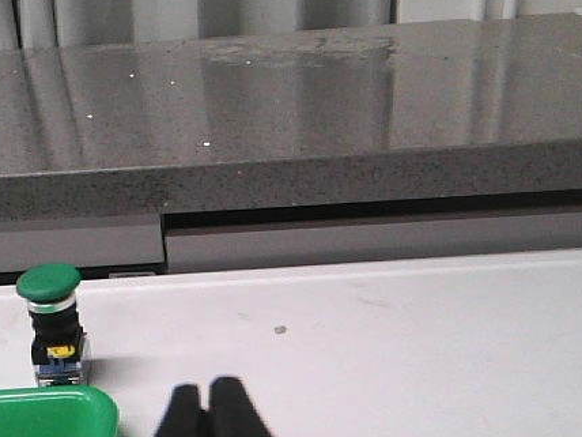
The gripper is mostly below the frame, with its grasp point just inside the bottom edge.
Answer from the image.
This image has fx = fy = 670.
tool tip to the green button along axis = 27 centimeters
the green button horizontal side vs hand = left
